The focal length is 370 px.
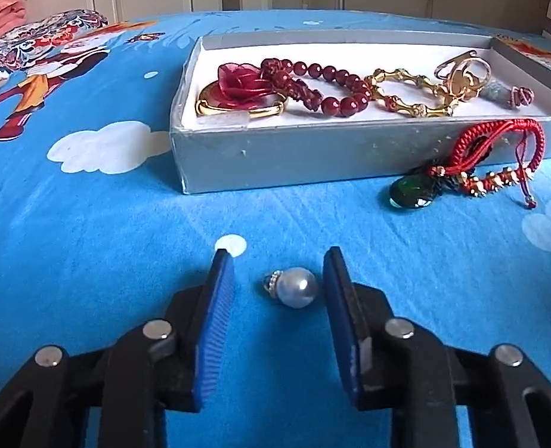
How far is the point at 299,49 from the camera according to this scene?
0.930 ft

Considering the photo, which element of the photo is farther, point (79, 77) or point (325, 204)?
point (79, 77)

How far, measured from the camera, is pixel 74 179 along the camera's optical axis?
7.17 inches

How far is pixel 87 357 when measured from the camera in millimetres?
71

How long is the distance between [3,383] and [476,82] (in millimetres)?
332

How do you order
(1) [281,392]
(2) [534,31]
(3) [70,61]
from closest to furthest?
1. (1) [281,392]
2. (3) [70,61]
3. (2) [534,31]

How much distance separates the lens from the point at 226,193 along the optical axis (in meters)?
0.172

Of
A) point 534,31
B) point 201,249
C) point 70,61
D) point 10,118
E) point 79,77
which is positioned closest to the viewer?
point 201,249

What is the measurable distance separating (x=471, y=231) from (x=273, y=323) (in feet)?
0.315

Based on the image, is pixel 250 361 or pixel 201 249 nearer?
pixel 250 361

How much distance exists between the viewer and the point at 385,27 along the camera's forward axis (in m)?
0.416

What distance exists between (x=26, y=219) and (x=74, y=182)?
3.5 cm

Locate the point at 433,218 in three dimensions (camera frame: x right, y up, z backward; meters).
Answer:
(0.071, 0.001, -0.156)

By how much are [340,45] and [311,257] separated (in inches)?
8.87

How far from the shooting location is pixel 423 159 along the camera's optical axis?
0.558ft

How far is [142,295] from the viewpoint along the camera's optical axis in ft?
0.424

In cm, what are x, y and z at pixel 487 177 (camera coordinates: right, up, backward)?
(11.0, 2.1, -16.8)

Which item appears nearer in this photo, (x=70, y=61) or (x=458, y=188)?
(x=458, y=188)

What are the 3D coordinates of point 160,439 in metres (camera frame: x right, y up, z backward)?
(-0.018, -0.036, -0.051)

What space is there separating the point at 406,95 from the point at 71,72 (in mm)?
324

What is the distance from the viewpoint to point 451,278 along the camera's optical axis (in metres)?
0.131

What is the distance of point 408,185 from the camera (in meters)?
0.163

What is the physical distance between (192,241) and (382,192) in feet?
0.295
